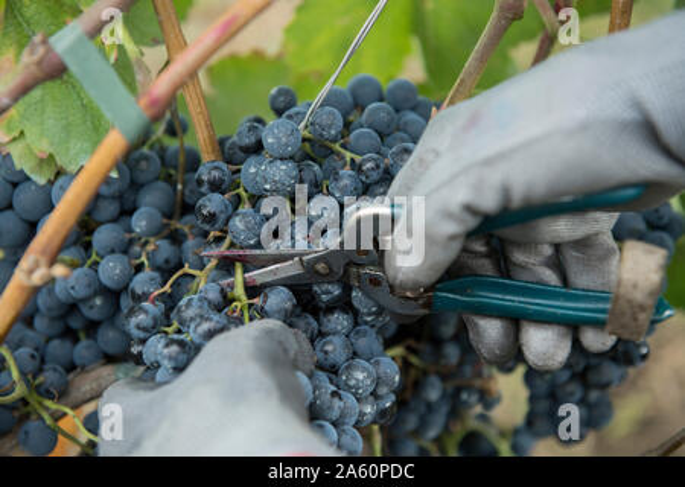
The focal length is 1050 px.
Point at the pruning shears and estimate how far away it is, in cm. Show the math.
Location: (445, 291)
Edges: (203, 254), (664, 300)
Apparent size = √((664 − 203)² + (300 − 254)²) = 463 px
Real size ≈ 19.5 cm
Distance = focal length × real size ÷ apparent size = 1050 × 19.5 ÷ 463 = 44.2 cm
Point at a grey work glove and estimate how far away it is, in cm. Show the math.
Location: (224, 402)
Edges: (102, 439), (309, 372)
Apparent size = √((309 − 102)² + (439 − 372)²) = 218 px
Real size ≈ 7.9 cm
Distance = focal length × real size ÷ apparent size = 1050 × 7.9 ÷ 218 = 38.1 cm
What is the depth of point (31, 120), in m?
0.501
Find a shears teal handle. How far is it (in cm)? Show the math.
Location: (528, 300)
Edges: (434, 291), (672, 315)
Apparent size = √((672 − 434)² + (315 − 291)²) = 239 px
Real size ≈ 10.0 cm
Distance = focal length × real size ÷ apparent size = 1050 × 10.0 ÷ 239 = 43.9 cm
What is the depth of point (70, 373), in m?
0.541
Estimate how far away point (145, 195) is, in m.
0.523
